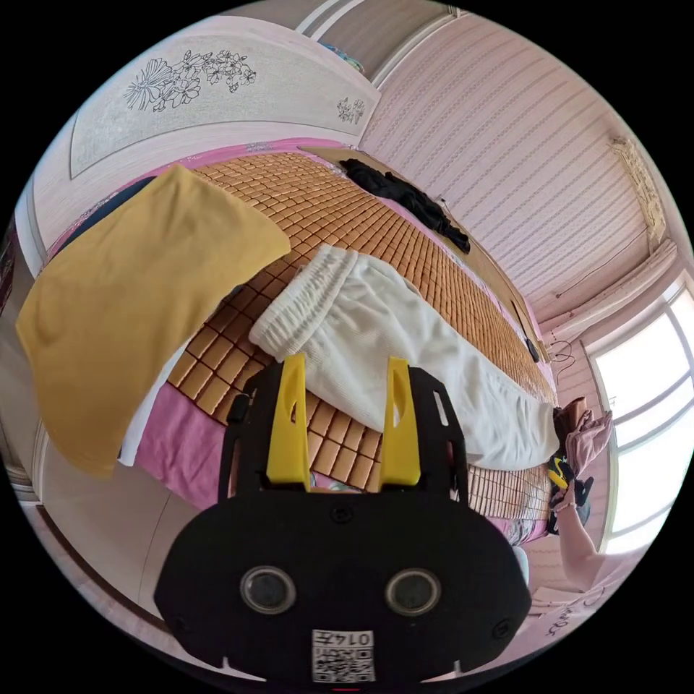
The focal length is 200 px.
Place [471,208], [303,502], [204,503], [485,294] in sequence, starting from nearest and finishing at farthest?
[303,502], [204,503], [485,294], [471,208]

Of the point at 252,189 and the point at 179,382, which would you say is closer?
the point at 179,382

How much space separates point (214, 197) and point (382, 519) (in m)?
0.33

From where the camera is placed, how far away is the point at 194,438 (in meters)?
0.20

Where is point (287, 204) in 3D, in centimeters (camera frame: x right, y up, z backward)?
(-17.0, 41.0, -45.8)

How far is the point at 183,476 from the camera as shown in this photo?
0.579ft

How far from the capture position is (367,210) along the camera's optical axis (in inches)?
26.27

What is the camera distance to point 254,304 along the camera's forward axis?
0.30 meters

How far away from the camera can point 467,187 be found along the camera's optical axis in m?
1.38

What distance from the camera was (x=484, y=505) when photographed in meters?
0.33

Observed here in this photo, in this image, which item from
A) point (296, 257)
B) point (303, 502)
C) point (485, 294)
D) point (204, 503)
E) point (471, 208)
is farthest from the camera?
point (471, 208)

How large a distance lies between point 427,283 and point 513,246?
2041 mm

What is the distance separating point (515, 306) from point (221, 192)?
1.95 meters

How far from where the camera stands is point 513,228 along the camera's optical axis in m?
1.45

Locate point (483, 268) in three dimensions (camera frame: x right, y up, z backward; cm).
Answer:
(100.9, 63.6, -124.7)

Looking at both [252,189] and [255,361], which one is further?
[252,189]

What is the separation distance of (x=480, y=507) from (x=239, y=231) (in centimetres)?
65.0

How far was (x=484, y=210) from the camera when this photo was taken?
57.69 inches

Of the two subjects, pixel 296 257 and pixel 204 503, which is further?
pixel 296 257

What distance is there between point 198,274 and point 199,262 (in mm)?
13

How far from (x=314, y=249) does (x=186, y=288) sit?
34.0 cm

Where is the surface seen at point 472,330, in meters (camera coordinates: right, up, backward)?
(0.448, 0.086, -0.657)

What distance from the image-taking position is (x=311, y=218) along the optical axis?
476 mm
